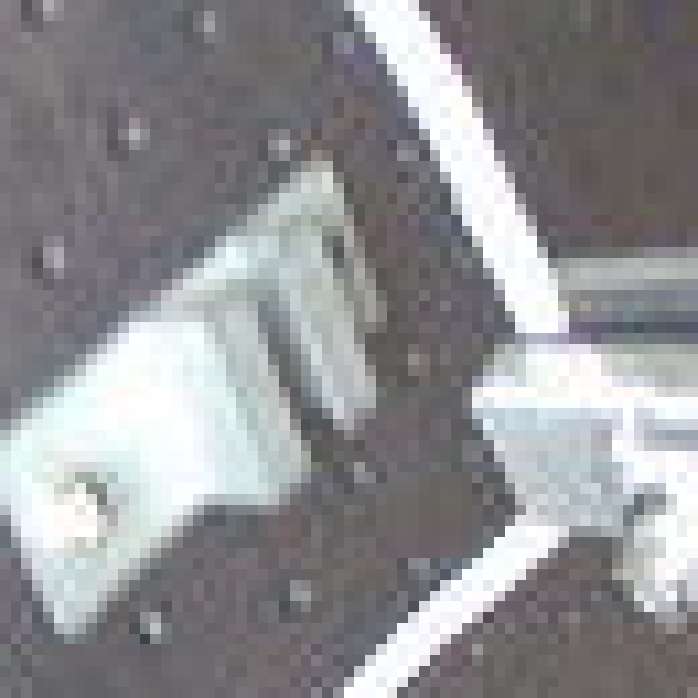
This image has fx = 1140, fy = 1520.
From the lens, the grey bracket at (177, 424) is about 0.22 m away.
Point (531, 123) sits 0.29 m from the camera.
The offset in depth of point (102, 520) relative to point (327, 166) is -0.04 m.
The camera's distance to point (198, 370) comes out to 0.21 m.
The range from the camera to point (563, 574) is 0.30 m.
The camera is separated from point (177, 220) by 0.22 m.
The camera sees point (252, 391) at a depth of 0.20 m.
